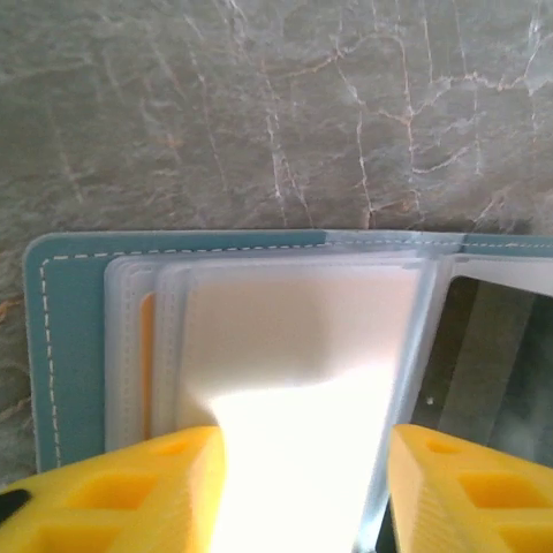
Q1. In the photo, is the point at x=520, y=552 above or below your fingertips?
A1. below

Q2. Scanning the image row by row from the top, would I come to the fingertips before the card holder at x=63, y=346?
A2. no

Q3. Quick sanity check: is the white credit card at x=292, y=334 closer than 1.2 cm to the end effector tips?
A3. no

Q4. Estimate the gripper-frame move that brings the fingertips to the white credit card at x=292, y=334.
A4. 0.2 cm to the left; 2.1 cm up; 1.0 cm forward

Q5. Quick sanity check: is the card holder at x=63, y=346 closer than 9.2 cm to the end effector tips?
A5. yes

